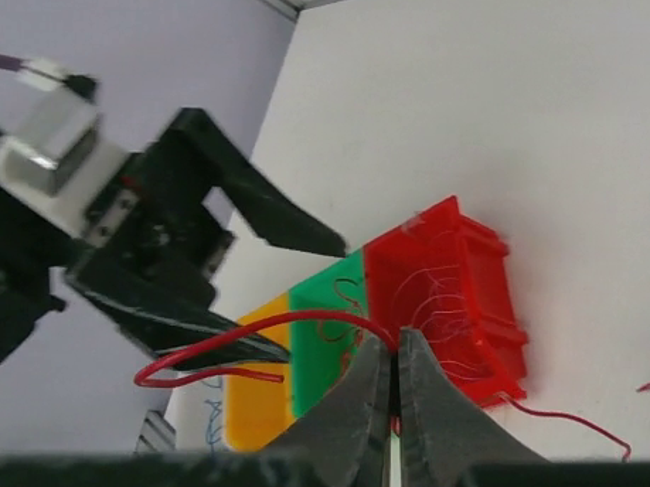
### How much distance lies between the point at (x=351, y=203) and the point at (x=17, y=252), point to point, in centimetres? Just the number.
43.8

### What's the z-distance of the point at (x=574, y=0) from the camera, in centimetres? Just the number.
59.0

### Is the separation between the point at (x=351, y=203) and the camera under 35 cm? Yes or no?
no

